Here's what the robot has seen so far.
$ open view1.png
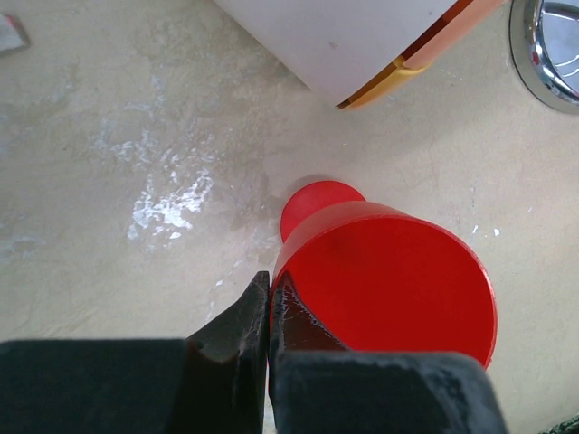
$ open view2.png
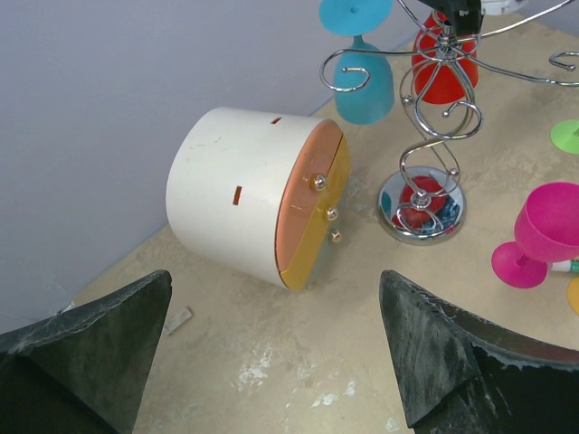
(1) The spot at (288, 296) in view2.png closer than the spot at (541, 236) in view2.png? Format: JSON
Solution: {"value": false}
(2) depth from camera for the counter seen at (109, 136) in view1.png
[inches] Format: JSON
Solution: {"value_in": 10.3}
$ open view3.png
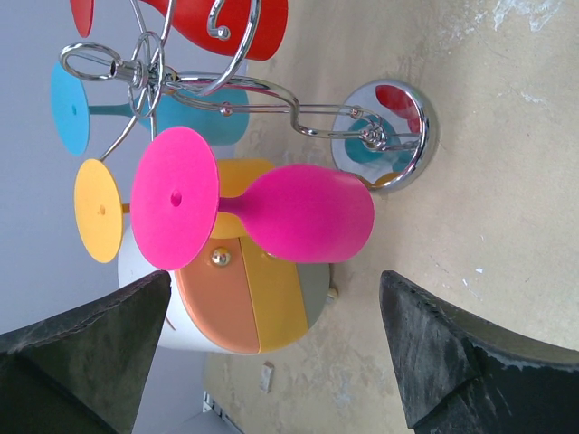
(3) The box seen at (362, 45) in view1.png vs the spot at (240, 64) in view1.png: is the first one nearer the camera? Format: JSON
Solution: {"value": true}
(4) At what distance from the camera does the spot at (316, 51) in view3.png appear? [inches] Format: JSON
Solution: {"value_in": 21.2}
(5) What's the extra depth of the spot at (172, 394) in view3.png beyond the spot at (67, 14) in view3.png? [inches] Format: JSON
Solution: {"value_in": 11.3}
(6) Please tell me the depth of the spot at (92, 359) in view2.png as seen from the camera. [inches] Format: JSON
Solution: {"value_in": 3.5}
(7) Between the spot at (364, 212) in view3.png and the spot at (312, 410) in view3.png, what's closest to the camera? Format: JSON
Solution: {"value": "spot at (364, 212) in view3.png"}
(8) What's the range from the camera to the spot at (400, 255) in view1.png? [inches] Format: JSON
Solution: {"value_in": 6.7}
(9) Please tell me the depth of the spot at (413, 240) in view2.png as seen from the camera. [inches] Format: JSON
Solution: {"value_in": 22.7}
